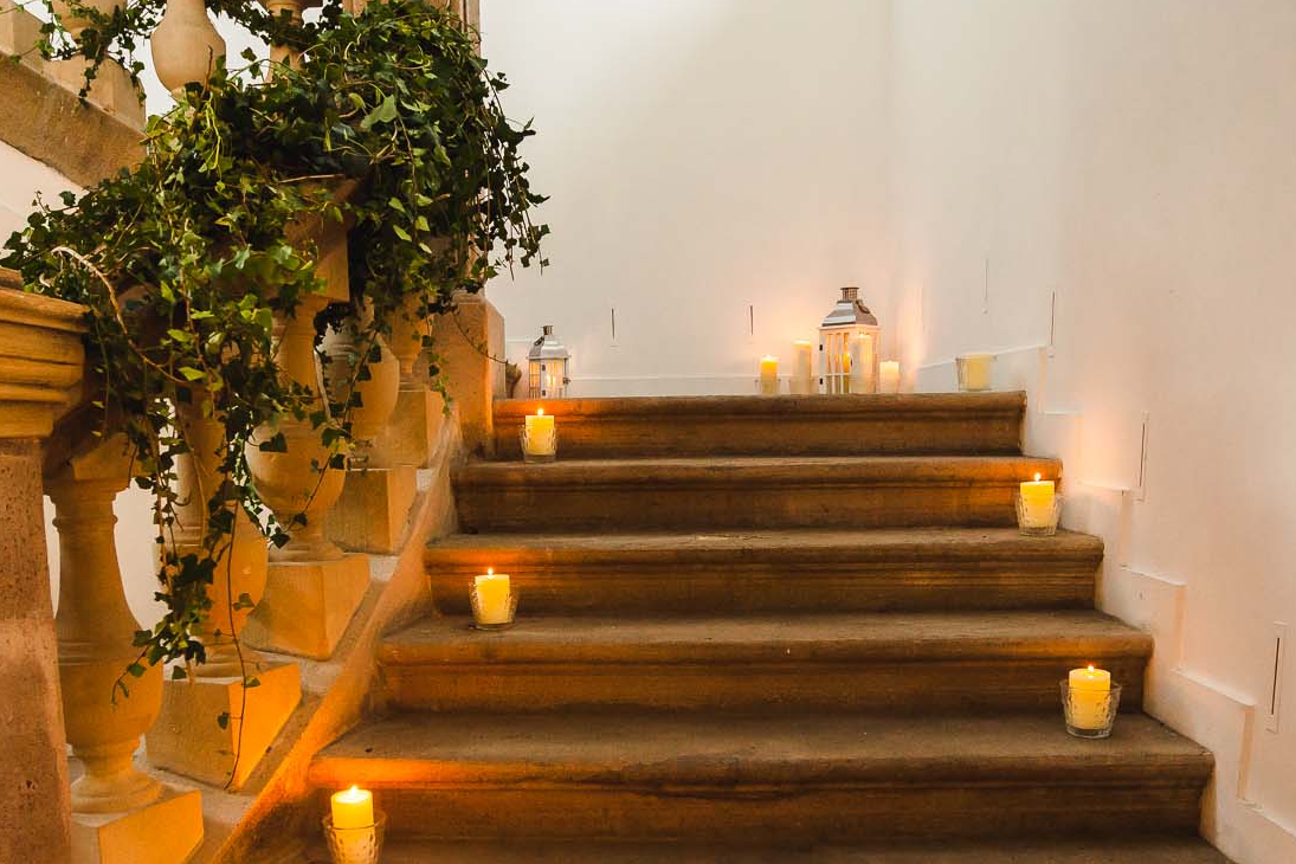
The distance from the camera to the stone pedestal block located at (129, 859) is 164 cm.
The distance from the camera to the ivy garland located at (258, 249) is 165 cm.
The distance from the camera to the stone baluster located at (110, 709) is 160 cm.
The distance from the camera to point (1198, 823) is 197 cm.
